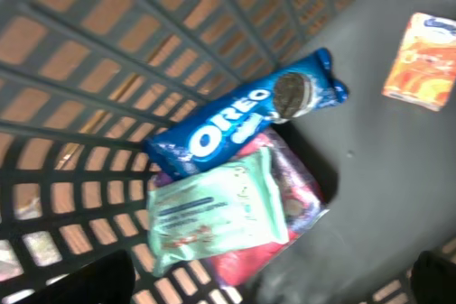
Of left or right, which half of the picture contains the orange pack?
right
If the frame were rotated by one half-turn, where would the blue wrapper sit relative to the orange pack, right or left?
right
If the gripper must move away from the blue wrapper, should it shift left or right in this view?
right
